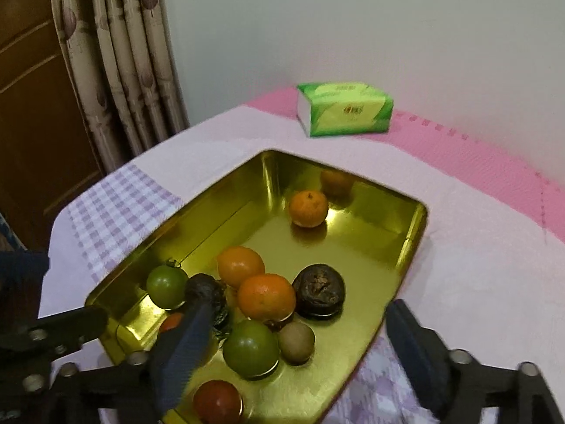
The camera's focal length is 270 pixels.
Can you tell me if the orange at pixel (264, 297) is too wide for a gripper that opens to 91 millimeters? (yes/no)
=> No
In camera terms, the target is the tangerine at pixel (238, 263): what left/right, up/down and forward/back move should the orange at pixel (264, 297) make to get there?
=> Left: 23 millimeters / up: 18 millimeters / forward: 26 millimeters
